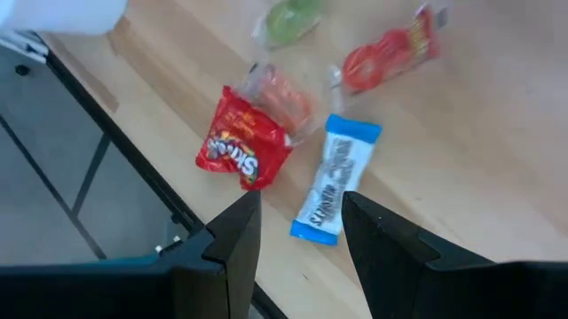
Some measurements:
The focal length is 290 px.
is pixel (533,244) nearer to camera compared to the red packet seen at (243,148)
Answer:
yes
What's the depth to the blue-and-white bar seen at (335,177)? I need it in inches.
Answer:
roughly 7.2 inches
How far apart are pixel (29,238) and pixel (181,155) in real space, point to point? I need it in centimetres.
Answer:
roughly 298.2 centimetres
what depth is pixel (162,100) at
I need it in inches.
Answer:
roughly 10.3 inches
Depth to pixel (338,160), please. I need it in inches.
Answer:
roughly 7.1 inches
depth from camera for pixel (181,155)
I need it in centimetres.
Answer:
roughly 26.1 centimetres
